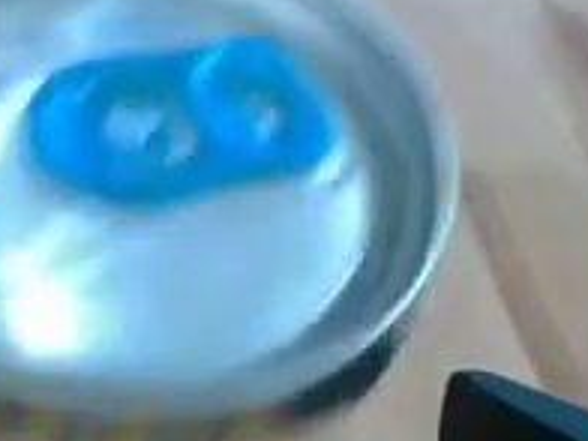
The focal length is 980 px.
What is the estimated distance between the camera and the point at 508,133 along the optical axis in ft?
0.987

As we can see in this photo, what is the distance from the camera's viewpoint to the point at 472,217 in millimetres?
277

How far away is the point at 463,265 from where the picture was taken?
0.265 metres

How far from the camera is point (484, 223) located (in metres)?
0.276

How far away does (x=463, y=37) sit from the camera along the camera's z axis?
1.064 ft

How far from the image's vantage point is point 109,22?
10.8 centimetres

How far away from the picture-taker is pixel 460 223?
27.4 cm

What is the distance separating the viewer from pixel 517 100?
311mm
